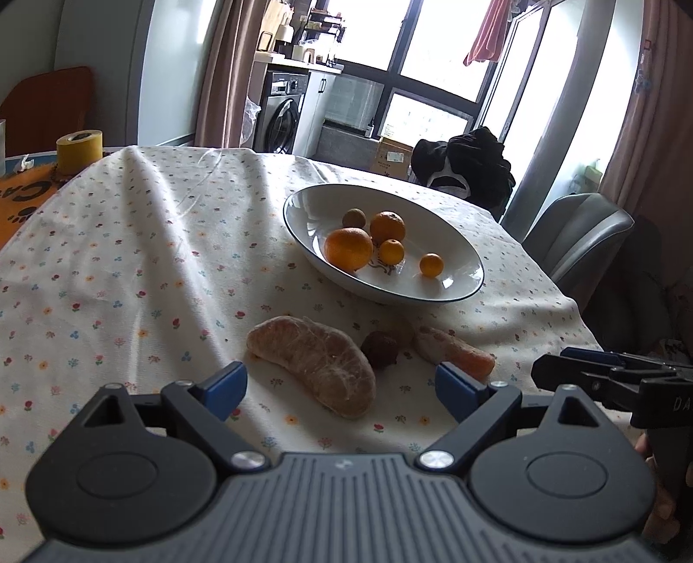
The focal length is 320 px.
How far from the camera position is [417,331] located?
0.820ft

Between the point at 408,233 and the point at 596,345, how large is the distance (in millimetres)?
305

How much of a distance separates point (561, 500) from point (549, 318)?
0.372m

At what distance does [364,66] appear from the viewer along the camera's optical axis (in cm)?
233.4

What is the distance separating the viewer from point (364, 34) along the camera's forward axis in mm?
2185

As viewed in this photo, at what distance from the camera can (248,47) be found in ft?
3.166

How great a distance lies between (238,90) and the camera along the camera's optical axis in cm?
108.3

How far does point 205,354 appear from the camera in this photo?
18.6 cm

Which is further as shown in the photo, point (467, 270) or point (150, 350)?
point (467, 270)

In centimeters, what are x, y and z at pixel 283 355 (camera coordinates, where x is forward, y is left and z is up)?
(20.0, 3.7, -4.2)

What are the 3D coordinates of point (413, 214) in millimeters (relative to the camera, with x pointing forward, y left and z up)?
(383, -88, 92)

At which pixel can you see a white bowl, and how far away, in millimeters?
[454, 242], 354 millimeters

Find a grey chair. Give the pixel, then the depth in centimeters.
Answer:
[580, 234], 95.3 centimeters

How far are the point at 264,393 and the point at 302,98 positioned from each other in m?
2.200

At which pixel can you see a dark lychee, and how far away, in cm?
[380, 346], 21.5 cm

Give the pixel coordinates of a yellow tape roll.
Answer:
(79, 149)

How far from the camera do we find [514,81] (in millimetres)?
1686

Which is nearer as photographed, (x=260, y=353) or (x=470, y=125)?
(x=260, y=353)

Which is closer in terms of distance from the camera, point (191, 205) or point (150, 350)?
point (150, 350)

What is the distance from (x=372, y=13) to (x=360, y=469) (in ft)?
10.394

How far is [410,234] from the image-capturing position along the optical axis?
373 millimetres
